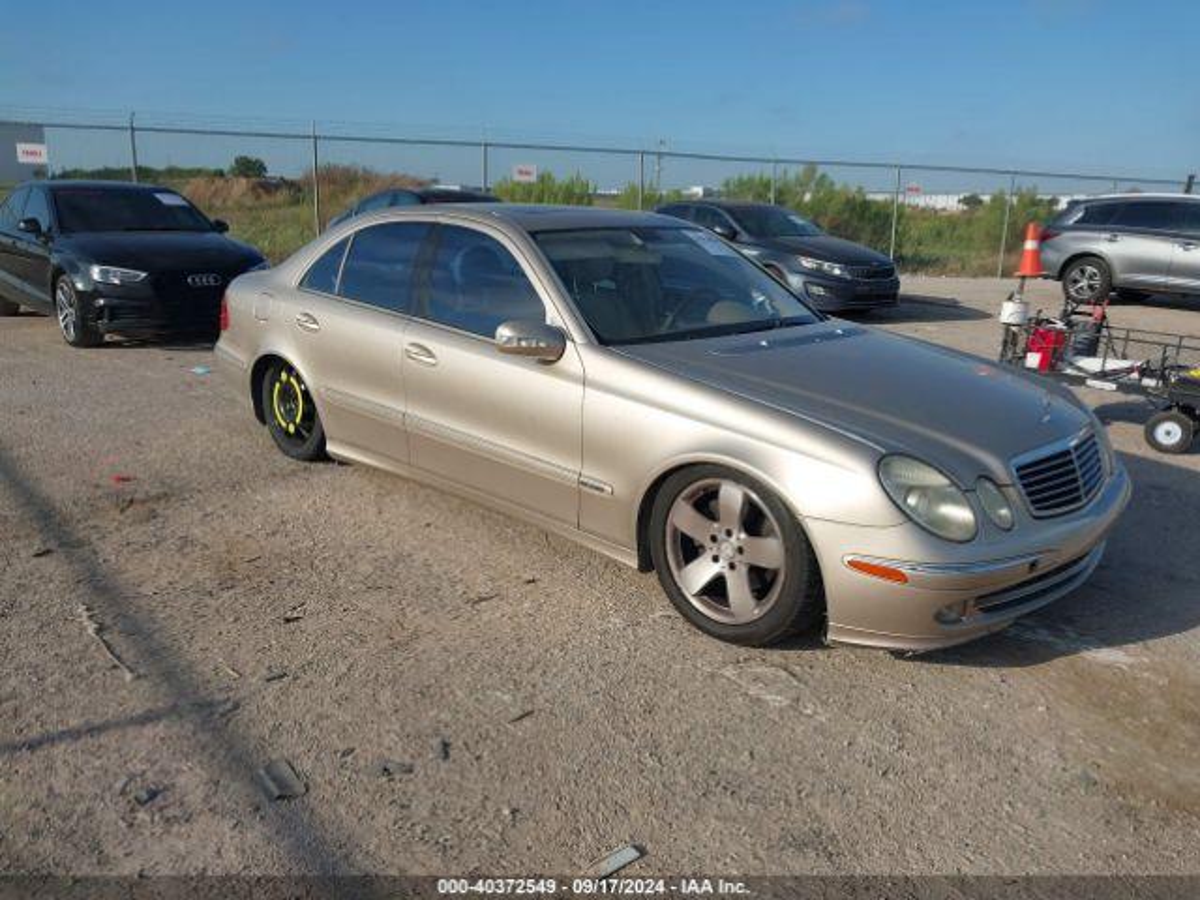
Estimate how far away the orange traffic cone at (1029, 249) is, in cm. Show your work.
Opposite edges: (1038, 222), (1027, 278)
True size ≈ 38.5 cm
Size in the image = sqrt((1038 - 1027)^2 + (278 - 222)^2) = 57 px
Focal length ≈ 1050 px
Distance from the camera = focal length * true size / size in the image = 1050 * 38.5 / 57 = 709.2 cm
